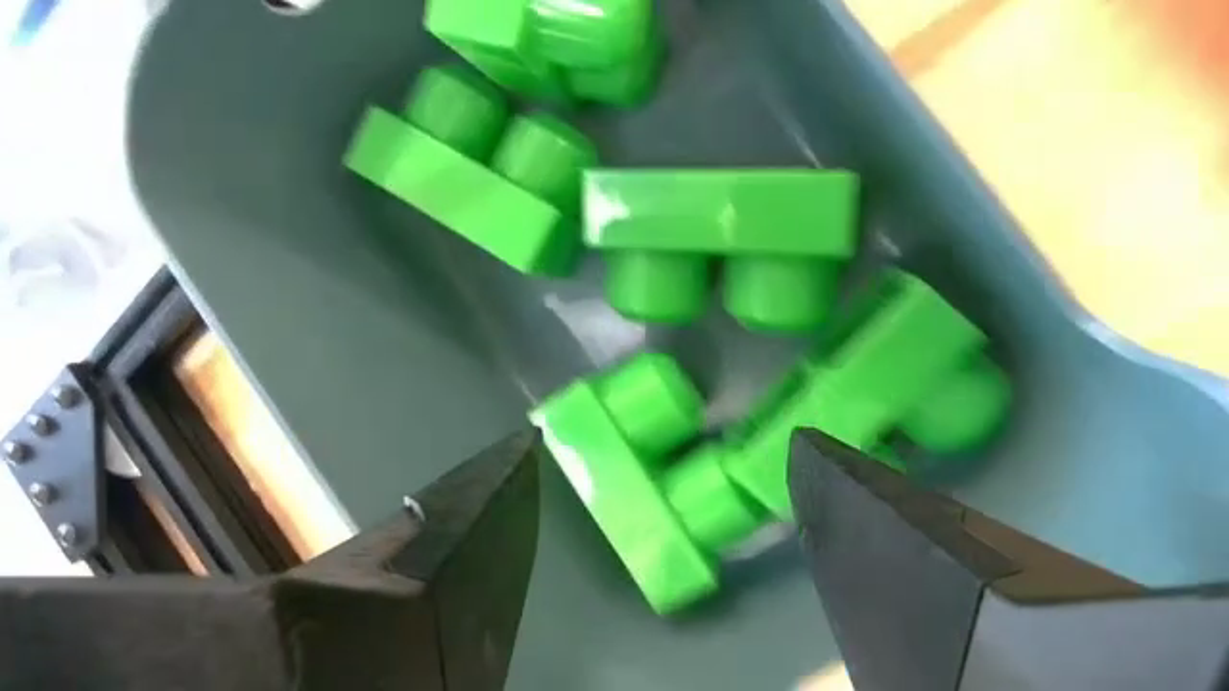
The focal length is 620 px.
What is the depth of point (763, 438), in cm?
14.9
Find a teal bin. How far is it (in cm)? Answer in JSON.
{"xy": [404, 344], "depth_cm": 18.6}
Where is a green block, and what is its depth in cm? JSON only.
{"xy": [673, 569], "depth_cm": 16.5}
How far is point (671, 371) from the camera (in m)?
0.170
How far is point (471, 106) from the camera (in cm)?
17.1
